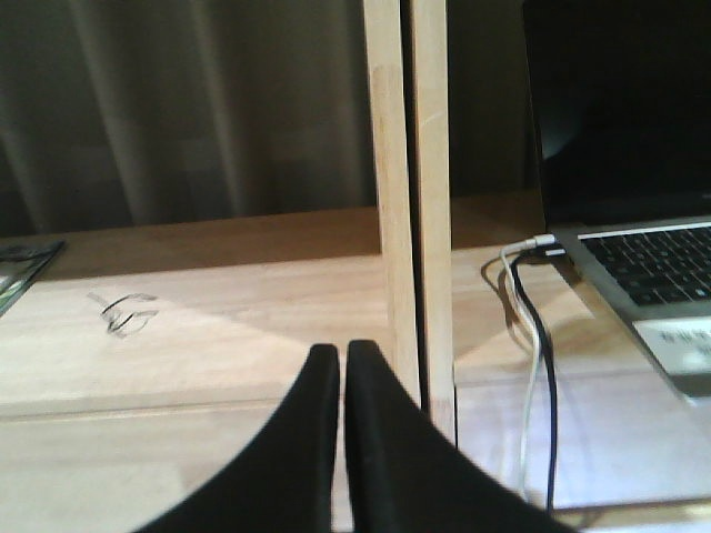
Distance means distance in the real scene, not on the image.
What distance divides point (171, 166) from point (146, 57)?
13.3 centimetres

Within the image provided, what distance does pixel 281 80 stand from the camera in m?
0.672

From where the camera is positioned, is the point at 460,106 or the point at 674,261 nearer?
the point at 674,261

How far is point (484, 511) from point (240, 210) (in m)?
0.690

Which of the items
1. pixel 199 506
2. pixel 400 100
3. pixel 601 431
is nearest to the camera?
pixel 199 506

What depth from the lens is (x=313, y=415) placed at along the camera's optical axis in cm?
8.7

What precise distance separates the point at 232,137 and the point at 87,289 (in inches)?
10.41

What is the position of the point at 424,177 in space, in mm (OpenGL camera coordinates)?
(48, 38, -322)

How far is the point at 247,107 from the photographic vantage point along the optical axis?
0.684 meters

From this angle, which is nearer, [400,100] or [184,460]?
[400,100]

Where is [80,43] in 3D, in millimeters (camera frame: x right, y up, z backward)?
(-305, 232, -652)

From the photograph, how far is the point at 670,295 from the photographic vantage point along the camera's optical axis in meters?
0.403

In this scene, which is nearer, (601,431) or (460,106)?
(601,431)

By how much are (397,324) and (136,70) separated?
0.486m

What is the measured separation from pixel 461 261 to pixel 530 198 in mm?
172

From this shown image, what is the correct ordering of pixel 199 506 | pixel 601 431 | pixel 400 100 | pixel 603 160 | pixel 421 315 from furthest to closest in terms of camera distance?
pixel 603 160 → pixel 601 431 → pixel 421 315 → pixel 400 100 → pixel 199 506

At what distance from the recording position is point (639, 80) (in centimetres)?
51.6

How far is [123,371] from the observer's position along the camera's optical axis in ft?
1.344

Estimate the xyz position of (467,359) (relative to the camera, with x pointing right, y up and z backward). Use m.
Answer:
(0.086, -0.081, -0.383)

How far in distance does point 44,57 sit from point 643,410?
707mm

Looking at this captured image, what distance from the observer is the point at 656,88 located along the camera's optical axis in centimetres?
51.6

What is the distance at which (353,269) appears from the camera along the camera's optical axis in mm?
513

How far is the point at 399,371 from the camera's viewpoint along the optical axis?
1.225 ft
